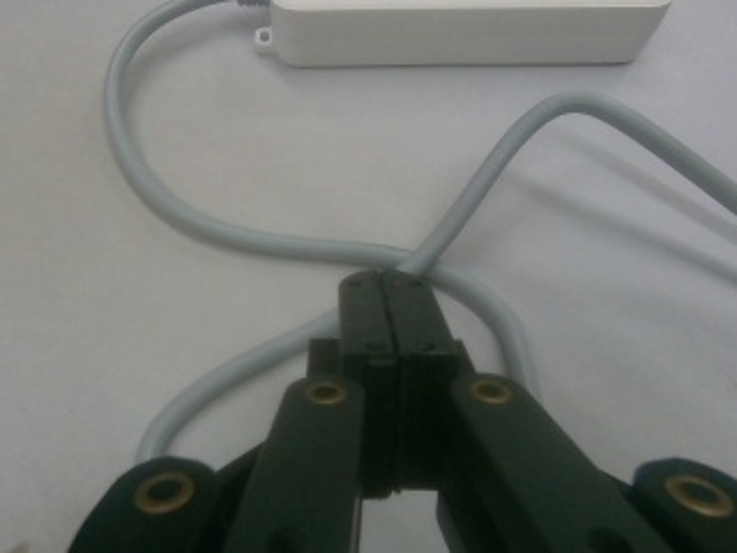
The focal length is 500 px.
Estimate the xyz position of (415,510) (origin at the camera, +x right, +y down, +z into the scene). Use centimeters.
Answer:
(1.3, 6.5, 14.0)

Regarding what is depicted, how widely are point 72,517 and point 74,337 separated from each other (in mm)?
54

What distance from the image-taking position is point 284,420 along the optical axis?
2.59 inches

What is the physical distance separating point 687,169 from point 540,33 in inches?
3.15

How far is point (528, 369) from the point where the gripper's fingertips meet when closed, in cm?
7.0

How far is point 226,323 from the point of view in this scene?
0.161 m

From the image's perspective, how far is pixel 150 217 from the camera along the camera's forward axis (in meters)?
0.179

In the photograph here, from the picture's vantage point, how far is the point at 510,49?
0.720ft

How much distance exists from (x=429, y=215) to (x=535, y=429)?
0.128 metres

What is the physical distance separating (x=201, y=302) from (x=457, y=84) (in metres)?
0.144

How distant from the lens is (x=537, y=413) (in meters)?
0.069

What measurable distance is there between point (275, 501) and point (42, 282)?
153mm

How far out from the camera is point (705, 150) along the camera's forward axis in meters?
0.210

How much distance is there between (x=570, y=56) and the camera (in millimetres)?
224

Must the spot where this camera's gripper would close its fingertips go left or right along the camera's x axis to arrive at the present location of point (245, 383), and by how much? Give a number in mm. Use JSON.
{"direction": "left", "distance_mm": 39}

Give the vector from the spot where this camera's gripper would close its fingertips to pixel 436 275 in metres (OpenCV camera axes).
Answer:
(0.021, -0.007, 0.060)

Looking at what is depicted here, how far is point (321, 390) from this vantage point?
0.074 meters

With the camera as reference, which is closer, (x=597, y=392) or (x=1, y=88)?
(x=597, y=392)

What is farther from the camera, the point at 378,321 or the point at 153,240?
the point at 153,240

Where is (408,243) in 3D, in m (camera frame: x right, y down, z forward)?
(0.014, -0.012, 0.180)

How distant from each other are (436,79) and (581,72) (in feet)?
0.215

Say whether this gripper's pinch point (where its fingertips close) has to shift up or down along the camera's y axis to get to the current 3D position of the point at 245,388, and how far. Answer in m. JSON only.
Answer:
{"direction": "down", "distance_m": 0.028}

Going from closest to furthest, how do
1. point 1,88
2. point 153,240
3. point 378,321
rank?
point 378,321, point 153,240, point 1,88

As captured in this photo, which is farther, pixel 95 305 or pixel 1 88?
pixel 1 88

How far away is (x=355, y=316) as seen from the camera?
92 mm

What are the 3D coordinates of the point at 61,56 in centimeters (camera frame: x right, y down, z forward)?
(-14.0, -10.1, 21.8)

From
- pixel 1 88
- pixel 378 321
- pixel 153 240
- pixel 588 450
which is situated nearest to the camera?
pixel 378 321
